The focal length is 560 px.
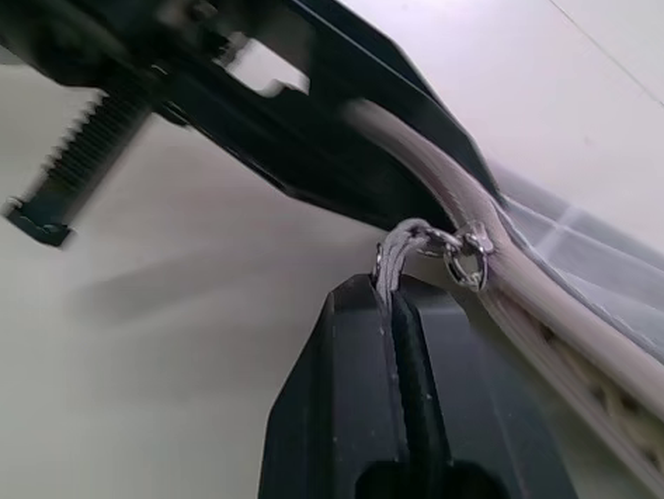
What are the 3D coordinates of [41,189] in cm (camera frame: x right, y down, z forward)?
(-6.6, -1.4, 12.5)

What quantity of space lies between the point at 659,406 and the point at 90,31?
12.2cm

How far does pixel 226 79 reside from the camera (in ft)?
0.390

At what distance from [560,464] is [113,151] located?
0.110 meters

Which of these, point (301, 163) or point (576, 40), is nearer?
point (301, 163)

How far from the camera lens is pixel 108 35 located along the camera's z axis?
0.102m

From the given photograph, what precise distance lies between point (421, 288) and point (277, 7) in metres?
0.070

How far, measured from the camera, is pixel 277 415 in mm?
65

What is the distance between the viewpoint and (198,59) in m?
0.118

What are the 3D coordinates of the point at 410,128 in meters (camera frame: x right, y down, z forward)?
(0.016, -0.025, 0.117)

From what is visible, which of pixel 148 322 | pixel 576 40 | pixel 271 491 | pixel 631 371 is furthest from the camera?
pixel 576 40

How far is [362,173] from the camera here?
121 millimetres

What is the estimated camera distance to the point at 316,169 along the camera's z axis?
0.397 feet

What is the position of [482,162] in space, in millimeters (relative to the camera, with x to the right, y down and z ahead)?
(32, -18, 118)

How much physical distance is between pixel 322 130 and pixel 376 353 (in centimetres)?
6.5

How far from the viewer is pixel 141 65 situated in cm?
11.5

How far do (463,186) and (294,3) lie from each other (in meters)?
0.051

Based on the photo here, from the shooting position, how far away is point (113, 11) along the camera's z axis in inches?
3.94

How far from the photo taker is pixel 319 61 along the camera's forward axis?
0.118 meters

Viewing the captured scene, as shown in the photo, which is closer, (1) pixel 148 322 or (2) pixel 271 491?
(2) pixel 271 491

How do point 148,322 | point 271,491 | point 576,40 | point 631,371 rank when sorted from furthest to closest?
1. point 576,40
2. point 148,322
3. point 631,371
4. point 271,491

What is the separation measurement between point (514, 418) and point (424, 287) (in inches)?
1.04

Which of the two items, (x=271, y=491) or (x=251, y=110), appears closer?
(x=271, y=491)
